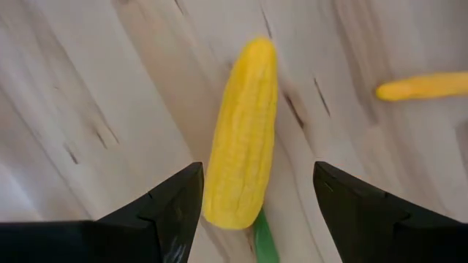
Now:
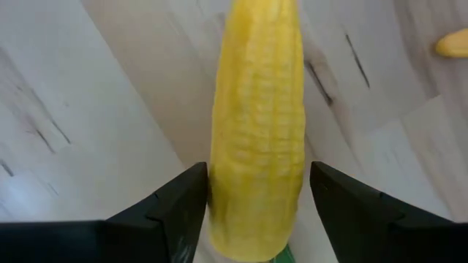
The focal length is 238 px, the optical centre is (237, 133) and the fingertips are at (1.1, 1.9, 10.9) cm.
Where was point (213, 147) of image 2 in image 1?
[212, 154]
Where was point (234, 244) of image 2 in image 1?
[218, 214]
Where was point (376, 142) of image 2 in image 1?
[334, 155]
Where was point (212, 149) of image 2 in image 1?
[211, 155]
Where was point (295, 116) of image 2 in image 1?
[266, 139]
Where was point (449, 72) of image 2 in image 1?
[385, 109]
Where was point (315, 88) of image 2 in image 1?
[292, 115]
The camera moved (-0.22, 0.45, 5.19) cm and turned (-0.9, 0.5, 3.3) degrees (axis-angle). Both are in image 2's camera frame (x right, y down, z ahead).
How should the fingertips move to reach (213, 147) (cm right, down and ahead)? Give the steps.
In image 1: (212, 154)
Lens distortion: small
With the camera's turn undone = (212, 154) rotated by (0.9, -0.5, -3.3) degrees = (211, 152)
Shift in y = 152 − 147 = 5 px, too small to triangulate
Depth by eye ≈ 9.7 cm
Right of the camera = (x − centre x) × depth ÷ focal length = (213 − 237) × 9.7 ÷ 238 = -1.0 cm
Down from the camera = (y − centre y) × depth ÷ focal length = (147 − 133) × 9.7 ÷ 238 = 0.6 cm
Offset = (right, down, depth) − fingertips = (-1.0, 0.6, 9.7) − (1.1, 1.9, 10.9) = (-2.1, -1.3, -1.2) cm
Between the fingers? maybe
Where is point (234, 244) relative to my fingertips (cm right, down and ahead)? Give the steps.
In image 1: (218, 214)
Lens distortion: small
With the camera's turn undone = (218, 214) rotated by (0.9, -0.5, -3.3) degrees = (221, 211)
Shift in y = 211 − 244 = -33 px
Pixels from centre = 211 − 133 = 78 px
Depth = (focal length × move down − pixels from centre × move ahead) ÷ shift = (238 × 0.45 − 78 × 5.19) ÷ (-33) = (107.1 − 404.82) ÷ (-33) = -297.72 ÷ (-33) = 9.0 cm
Right of the camera = (x − centre x) × depth ÷ focal length = (234 − 237) × 9.0 ÷ 238 = -0.1 cm
Down from the camera = (y − centre y) × depth ÷ focal length = (244 − 133) × 9.0 ÷ 238 = 4.2 cm
Offset = (right, down, depth) − fingertips = (-0.1, 4.2, 9.0) − (1.1, 1.9, 10.9) = (-1.2, 2.3, -1.9) cm
Between the fingers? maybe
